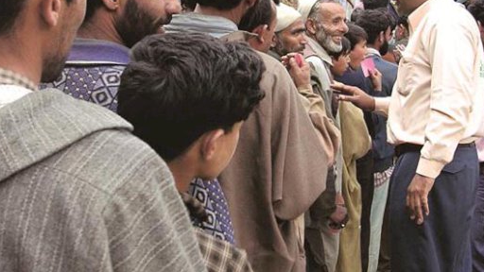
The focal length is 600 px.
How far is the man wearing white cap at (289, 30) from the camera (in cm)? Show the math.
Endpoints: (287, 5), (279, 58)
True size ~ 27.1 cm
Apparent size = sqrt((287 - 279)**2 + (58 - 5)**2) = 54 px
Depth = focal length * true size / apparent size = 600 * 27.1 / 54 = 301.1 cm
